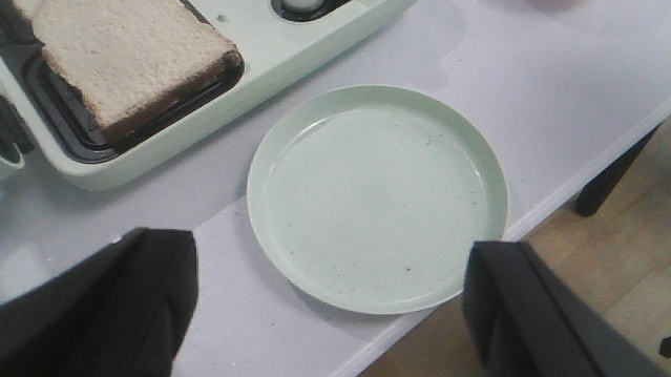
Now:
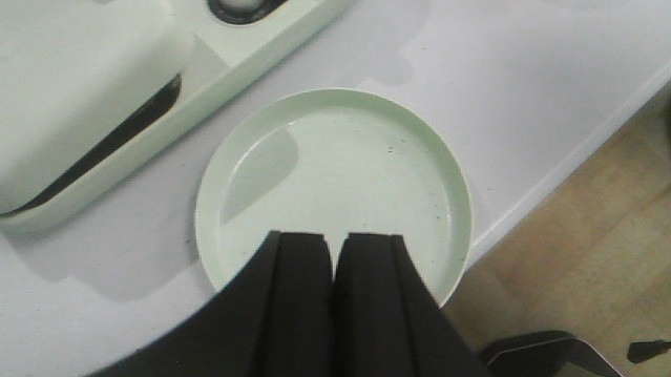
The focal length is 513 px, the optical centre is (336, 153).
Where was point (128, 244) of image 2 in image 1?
[181, 212]
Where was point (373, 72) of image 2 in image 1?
[413, 78]
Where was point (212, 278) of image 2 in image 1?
[261, 241]
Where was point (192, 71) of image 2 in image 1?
[254, 58]
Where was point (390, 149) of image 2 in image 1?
[428, 142]
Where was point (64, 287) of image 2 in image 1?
hidden
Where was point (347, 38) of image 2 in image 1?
[389, 49]
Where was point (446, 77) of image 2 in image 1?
[481, 85]
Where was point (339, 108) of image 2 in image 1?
[382, 105]
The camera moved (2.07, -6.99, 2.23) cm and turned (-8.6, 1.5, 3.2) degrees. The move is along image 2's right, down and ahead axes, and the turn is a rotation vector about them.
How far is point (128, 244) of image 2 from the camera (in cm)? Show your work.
Match in image 1: (181, 212)
Lens distortion: small
Corrected for the turn = (181, 212) rotated by (8.6, -1.5, -3.2) degrees = (169, 144)
Shift in y = 144 - 244 = -100 px
Pixels from centre = 144 - 153 = -9 px
Depth = (focal length * move down - pixels from centre * move ahead) / shift = (513 * (-6.99) - (-9) * 2.23) / (-100) = (-3585.87 - (-20.07)) / (-100) = -3565.8 / (-100) = 35.7 cm
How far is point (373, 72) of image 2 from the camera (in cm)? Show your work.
Match in image 1: (413, 78)
Lens distortion: small
Corrected for the turn = (413, 78) rotated by (8.6, -1.5, -3.2) degrees = (395, -7)
Shift in y = -7 - 72 = -79 px
Pixels from centre = -7 - 153 = -160 px
Depth = (focal length * move down - pixels from centre * move ahead) / shift = (513 * (-6.99) - (-160) * 2.23) / (-79) = (-3585.87 - (-356.8)) / (-79) = -3229.07 / (-79) = 40.9 cm
